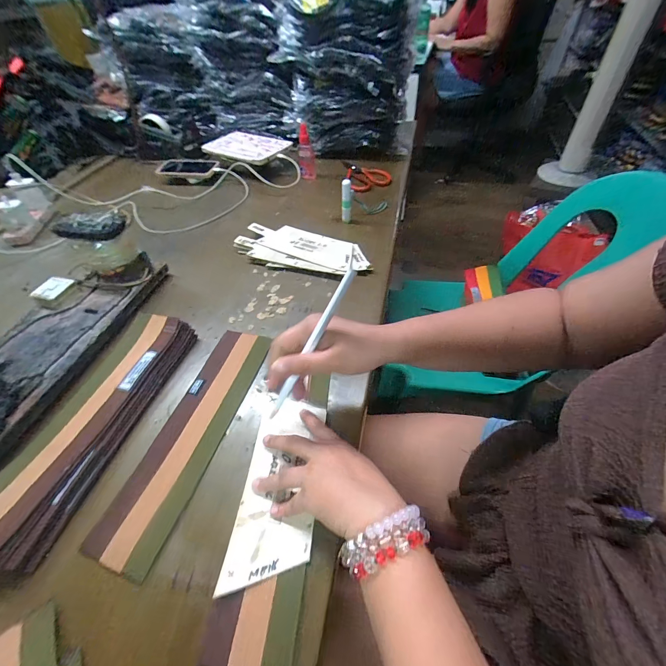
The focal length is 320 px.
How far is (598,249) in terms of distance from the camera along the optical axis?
49.59 inches

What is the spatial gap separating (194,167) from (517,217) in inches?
54.14

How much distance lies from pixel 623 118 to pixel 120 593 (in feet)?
8.043

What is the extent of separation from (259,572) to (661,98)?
224.2 centimetres

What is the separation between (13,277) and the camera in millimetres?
634

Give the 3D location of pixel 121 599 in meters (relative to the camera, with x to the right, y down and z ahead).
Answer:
(-0.188, 0.237, 0.281)

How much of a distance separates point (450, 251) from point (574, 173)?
0.813 m

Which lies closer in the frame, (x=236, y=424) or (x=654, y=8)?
(x=236, y=424)

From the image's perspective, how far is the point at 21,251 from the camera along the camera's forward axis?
0.656 metres

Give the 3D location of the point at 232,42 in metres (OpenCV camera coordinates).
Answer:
(-0.249, -0.717, 0.778)

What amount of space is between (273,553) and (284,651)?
67 mm

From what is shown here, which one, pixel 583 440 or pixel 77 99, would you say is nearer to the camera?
pixel 583 440

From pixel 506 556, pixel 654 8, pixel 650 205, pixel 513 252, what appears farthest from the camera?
pixel 654 8

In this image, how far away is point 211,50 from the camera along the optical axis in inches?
32.47

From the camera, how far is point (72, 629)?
0.882 ft

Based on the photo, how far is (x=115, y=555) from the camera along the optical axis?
301 mm

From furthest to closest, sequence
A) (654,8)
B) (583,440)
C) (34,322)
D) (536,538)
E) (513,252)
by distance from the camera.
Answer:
(654,8) → (513,252) → (34,322) → (536,538) → (583,440)

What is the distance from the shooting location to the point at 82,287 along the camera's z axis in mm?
533

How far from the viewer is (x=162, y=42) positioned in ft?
2.738

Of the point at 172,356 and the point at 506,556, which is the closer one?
the point at 506,556

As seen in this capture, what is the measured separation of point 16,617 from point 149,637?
0.121m

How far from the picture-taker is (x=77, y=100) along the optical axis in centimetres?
95.6

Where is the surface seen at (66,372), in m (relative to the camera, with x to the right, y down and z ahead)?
(-0.356, 0.053, 0.421)
